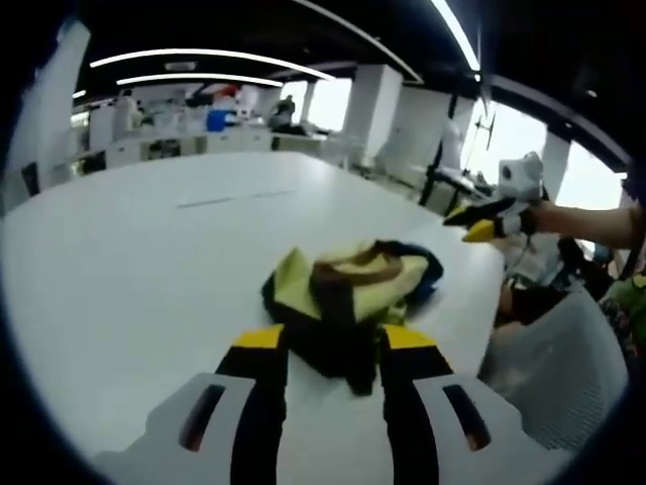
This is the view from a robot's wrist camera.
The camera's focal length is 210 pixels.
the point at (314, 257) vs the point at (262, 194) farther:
The point at (262, 194).
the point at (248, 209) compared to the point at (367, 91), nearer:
The point at (248, 209).
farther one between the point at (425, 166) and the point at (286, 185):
The point at (425, 166).
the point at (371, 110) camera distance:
367.3 centimeters.
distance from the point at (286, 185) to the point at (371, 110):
396.6 centimeters.
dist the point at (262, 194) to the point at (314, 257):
27.6 centimeters.
